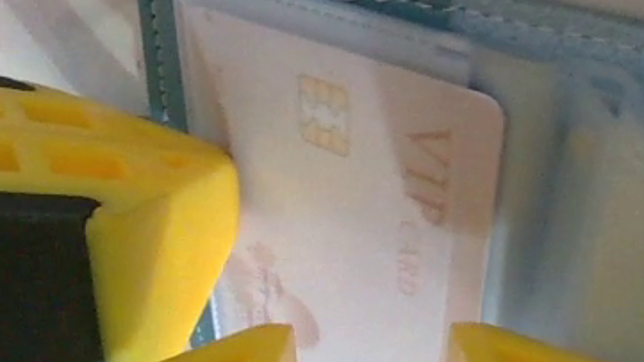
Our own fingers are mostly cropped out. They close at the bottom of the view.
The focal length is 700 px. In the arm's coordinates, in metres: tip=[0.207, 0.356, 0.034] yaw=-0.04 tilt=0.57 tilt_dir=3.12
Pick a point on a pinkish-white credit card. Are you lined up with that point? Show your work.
Pinkish-white credit card: pixel (368, 182)
Where the gripper would land: (425, 292)
Offset right in the picture ≈ -0.010 m
Offset up in the picture ≈ 0.016 m
Picture right, in the arm's axes = (cos(yaw), sin(yaw)) = (cos(-0.04), sin(-0.04)) = (0.999, -0.040)
Picture up, in the arm's axes = (-sin(yaw), cos(yaw)) = (0.040, 0.999)
Move = offset right × picture right + offset up × picture up = -0.010 × (0.999, -0.040) + 0.016 × (0.040, 0.999) = (-0.009, 0.016) m
New position = tip + move = (0.207, 0.356) + (-0.009, 0.016) = (0.198, 0.372) m
Length of the move = √((-0.009)² + 0.016²) = 0.018 m
Lined up (within 0.02 m)? 0.018 < 0.02, so yes
